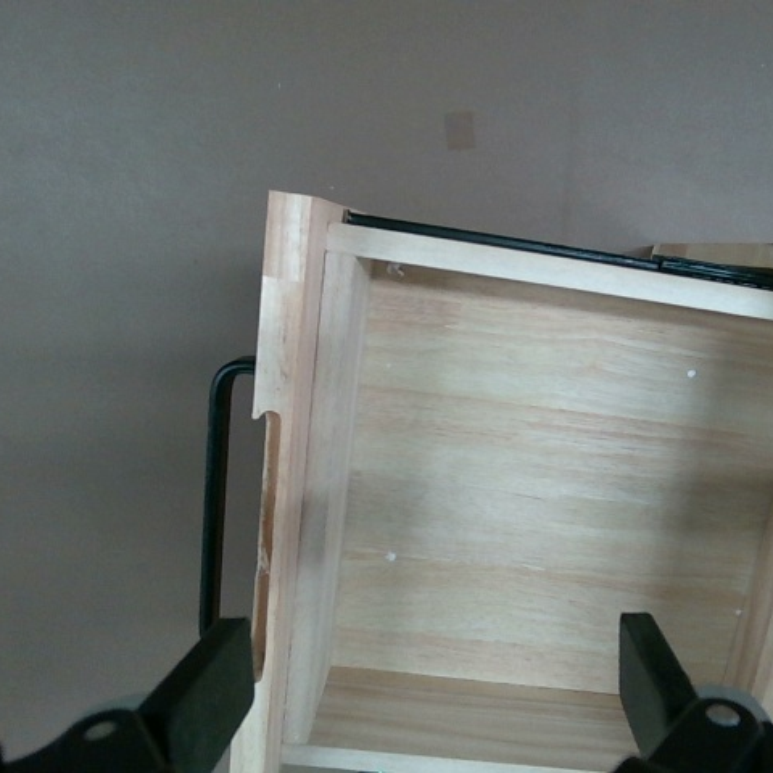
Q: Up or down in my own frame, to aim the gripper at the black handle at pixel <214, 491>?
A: Down.
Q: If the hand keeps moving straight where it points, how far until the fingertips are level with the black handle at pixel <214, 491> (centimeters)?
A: 15.2 cm.
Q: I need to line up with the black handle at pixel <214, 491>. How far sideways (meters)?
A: 0.121 m to the left.
